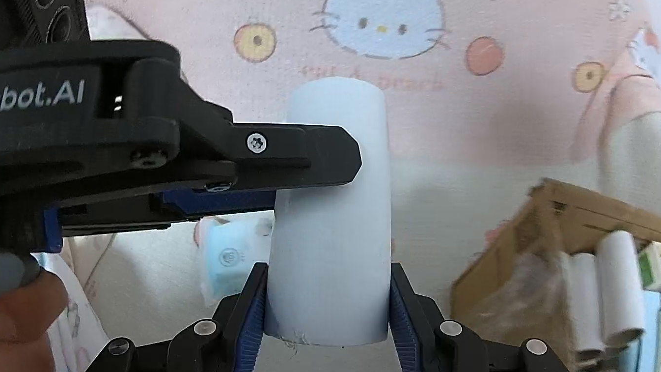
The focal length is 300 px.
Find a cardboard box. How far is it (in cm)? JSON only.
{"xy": [562, 216], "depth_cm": 17.9}
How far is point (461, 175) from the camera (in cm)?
40.6
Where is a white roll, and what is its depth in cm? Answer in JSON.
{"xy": [327, 290], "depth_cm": 8.7}
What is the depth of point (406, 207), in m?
0.371
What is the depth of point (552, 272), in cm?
13.7
